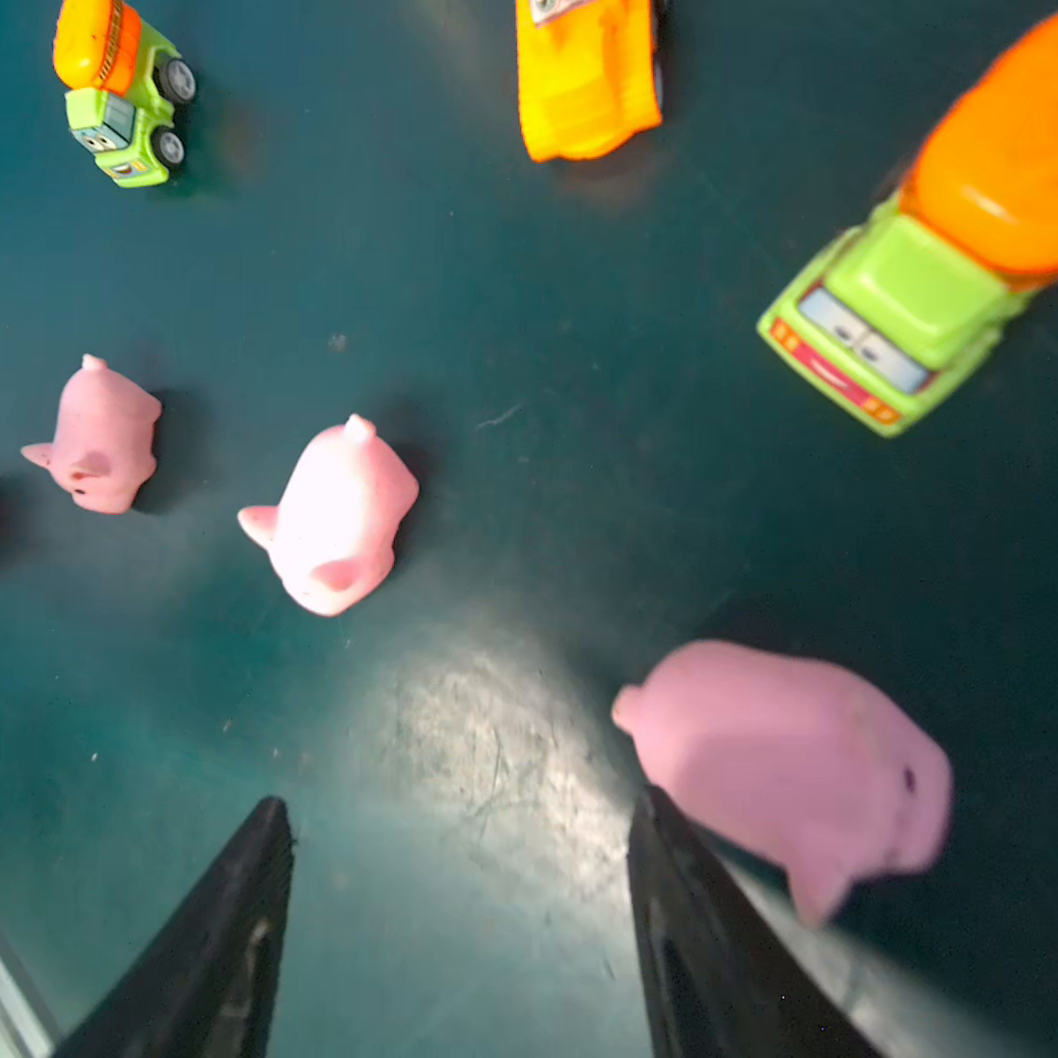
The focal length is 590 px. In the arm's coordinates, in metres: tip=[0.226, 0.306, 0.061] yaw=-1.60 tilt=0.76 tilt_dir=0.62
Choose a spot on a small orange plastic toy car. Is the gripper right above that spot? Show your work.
Small orange plastic toy car: pixel (590, 82)
Spot straight below the gripper: (544, 744)
Offset right in the picture ~ 0.021 m
Offset up in the picture ~ 0.132 m
Picture right, in the arm's axes = (cos(yaw), sin(yaw)) = (cos(-1.60), sin(-1.60)) = (-0.029, -1.000)
Picture up, in the arm's axes = (-sin(yaw), cos(yaw)) = (1.000, -0.029)
Move = offset right * picture right + offset up * picture up = 0.021 * (-0.029, -1.000) + 0.132 * (1.000, -0.029) = (0.131, -0.025) m
New position = tip + move = (0.226, 0.306) + (0.131, -0.025) = (0.357, 0.281) m
Distance to move = sqrt(0.131**2 + (-0.025)**2) = 0.133 m
Lined up (within 0.02 m)? 0.133 >= 0.02, so no
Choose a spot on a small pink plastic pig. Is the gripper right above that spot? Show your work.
Small pink plastic pig: pixel (778, 747)
Spot straight below the gripper: (544, 744)
Offset right in the picture ~ 0.048 m
Offset up in the picture ~ 0.011 m
Picture right, in the arm's axes = (cos(yaw), sin(yaw)) = (cos(-1.60), sin(-1.60)) = (-0.029, -1.000)
Picture up, in the arm's axes = (-sin(yaw), cos(yaw)) = (1.000, -0.029)
Move = offset right * picture right + offset up * picture up = 0.048 * (-0.029, -1.000) + 0.011 * (1.000, -0.029) = (0.010, -0.048) m
New position = tip + move = (0.226, 0.306) + (0.010, -0.048) = (0.236, 0.258) m
Distance to move = sqrt(0.010**2 + (-0.048)**2) = 0.049 m
Lined up (within 0.02 m)? 0.049 >= 0.02, so no
